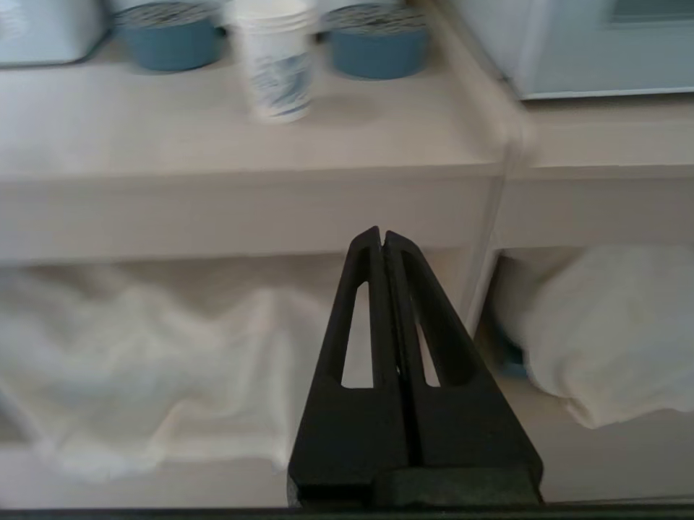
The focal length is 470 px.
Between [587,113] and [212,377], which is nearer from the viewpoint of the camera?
[587,113]

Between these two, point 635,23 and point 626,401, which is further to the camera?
point 626,401

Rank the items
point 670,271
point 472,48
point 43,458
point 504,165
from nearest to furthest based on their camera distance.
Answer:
1. point 504,165
2. point 472,48
3. point 670,271
4. point 43,458

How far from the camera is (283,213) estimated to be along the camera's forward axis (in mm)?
432

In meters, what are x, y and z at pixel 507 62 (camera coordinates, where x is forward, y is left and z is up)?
(0.497, -0.168, 0.207)

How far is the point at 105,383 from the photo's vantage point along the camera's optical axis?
2.385 ft

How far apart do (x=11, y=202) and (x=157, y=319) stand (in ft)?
0.998

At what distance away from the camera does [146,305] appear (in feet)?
2.213

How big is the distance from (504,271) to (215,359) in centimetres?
49.1

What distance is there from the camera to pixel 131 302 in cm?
67.9

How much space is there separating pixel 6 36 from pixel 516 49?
1.873ft

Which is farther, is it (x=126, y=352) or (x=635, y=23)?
(x=126, y=352)

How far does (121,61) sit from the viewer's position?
0.582 meters

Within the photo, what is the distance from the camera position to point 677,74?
1.560ft

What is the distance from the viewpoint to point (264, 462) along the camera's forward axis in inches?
29.93

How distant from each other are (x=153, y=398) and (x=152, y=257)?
0.383 meters

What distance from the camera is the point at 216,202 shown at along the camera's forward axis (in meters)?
0.419

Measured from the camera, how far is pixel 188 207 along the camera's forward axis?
42.1cm

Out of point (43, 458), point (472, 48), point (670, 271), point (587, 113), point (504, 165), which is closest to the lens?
point (504, 165)

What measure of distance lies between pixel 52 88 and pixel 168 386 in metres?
0.448

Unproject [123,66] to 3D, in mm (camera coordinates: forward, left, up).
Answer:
(570, 271, 235)

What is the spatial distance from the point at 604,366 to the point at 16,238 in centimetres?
81.1

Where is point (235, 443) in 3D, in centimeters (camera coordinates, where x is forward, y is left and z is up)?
(73.2, 17.5, -28.6)
